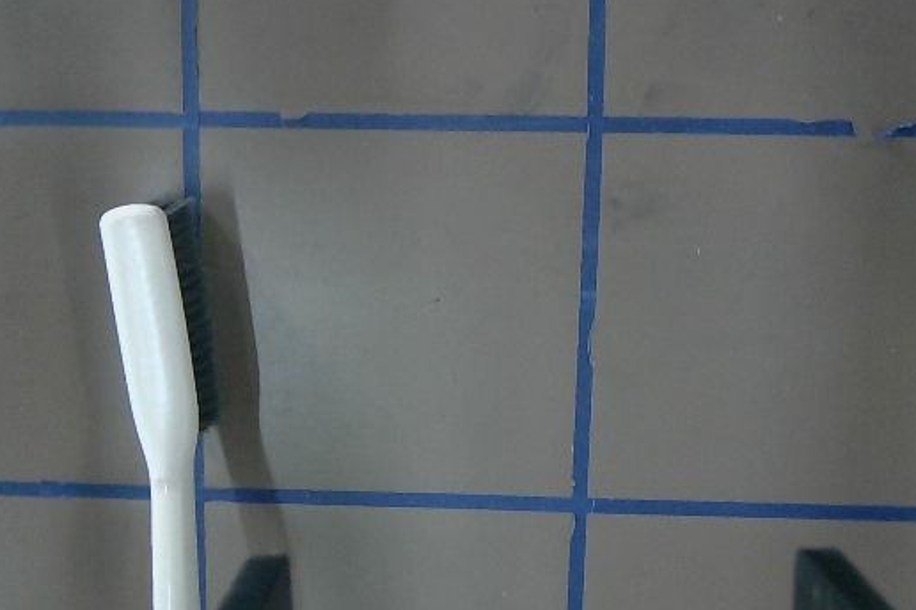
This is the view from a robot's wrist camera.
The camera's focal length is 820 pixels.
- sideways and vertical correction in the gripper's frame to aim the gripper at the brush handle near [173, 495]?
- 18.5 cm to the left / 9.5 cm down
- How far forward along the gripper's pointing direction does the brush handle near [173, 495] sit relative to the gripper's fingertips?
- 29.5 cm
